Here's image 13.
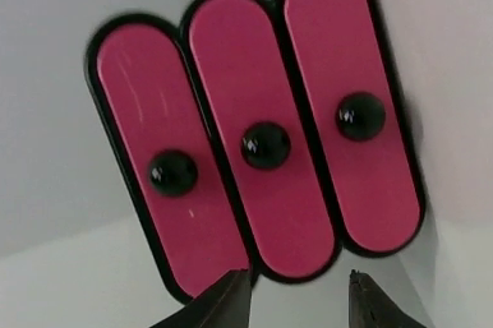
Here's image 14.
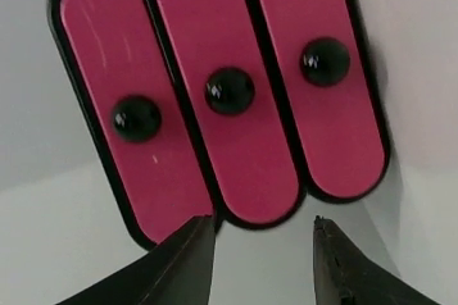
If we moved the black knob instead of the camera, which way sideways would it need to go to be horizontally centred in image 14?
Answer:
left
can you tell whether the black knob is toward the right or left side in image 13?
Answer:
right
